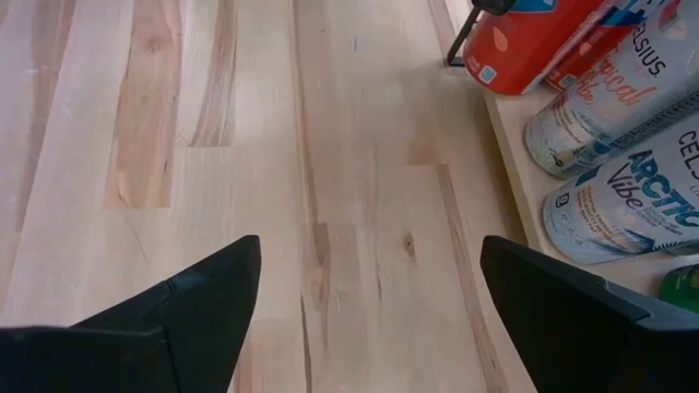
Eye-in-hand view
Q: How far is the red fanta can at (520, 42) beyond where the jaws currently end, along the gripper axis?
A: approx. 16.8 cm
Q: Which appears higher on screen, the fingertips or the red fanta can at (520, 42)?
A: the red fanta can at (520, 42)
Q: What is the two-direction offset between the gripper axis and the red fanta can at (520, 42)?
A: right: 10.8 cm, up: 6.9 cm
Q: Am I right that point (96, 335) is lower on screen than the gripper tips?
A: yes
